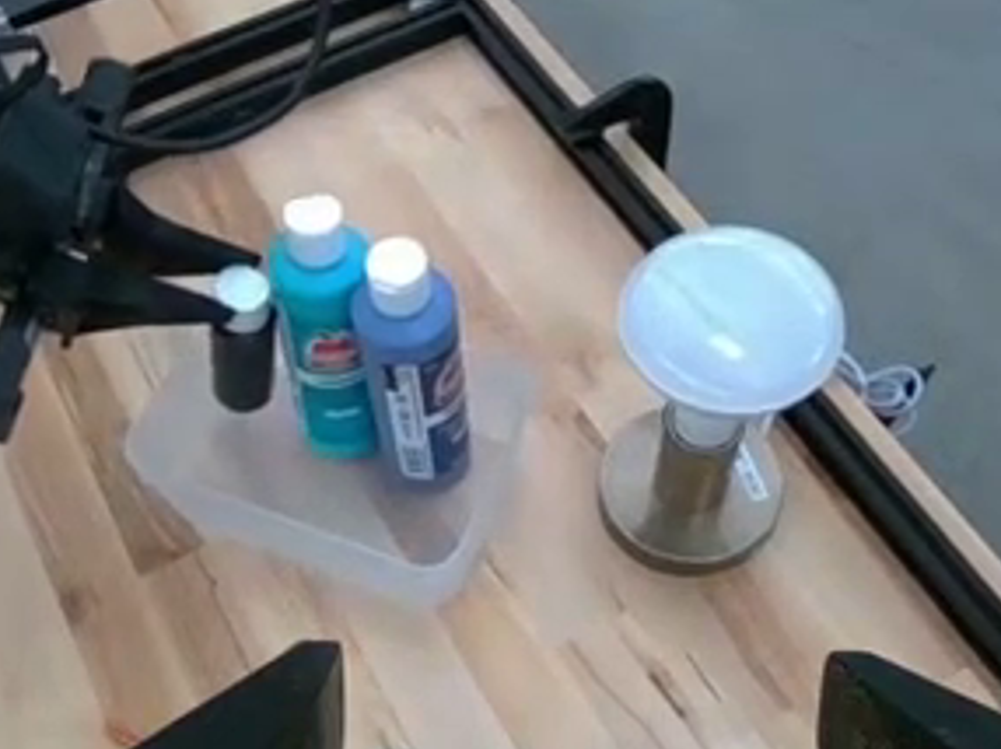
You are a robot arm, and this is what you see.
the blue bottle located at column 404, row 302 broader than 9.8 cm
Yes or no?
no
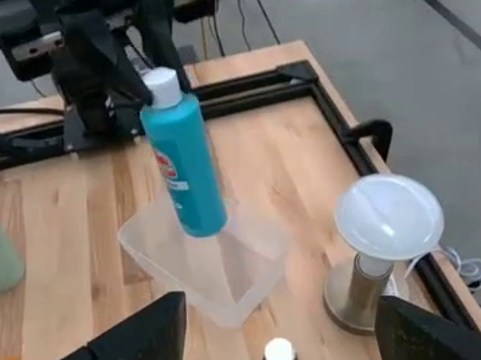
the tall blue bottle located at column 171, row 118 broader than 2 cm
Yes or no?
yes
